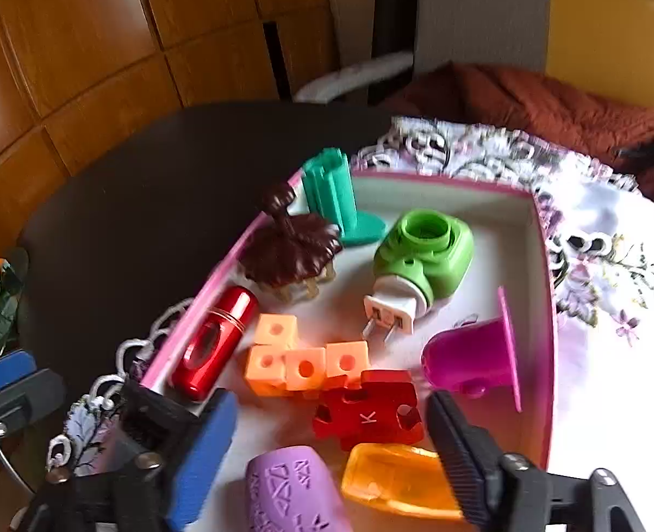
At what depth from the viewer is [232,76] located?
3.096ft

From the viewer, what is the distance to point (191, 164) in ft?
1.373

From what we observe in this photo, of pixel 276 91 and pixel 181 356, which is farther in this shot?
pixel 276 91

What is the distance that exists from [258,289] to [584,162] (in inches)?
14.27

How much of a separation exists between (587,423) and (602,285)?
0.347ft

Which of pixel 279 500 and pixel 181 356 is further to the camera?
pixel 181 356

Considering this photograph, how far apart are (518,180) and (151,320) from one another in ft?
1.098

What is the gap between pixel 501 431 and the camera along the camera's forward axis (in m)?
0.127

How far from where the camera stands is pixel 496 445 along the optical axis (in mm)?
73

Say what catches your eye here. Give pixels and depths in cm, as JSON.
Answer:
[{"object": "bench", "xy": [169, 185], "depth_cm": 38.7}, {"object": "shallow pink-rimmed white tray", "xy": [544, 272], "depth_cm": 16.0}]

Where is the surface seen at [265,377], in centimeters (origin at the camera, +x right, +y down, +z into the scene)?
(-2.9, 5.1, 14.8)

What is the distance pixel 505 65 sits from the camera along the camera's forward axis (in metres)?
0.587

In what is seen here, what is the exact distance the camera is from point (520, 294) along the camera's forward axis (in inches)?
7.07

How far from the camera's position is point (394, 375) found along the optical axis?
13.2 centimetres

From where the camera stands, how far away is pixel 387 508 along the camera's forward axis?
103 mm

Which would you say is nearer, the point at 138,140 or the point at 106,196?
the point at 106,196

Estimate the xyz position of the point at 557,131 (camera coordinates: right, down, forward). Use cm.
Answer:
(37.0, -23.2, 41.8)

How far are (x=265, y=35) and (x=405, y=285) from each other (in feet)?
3.820
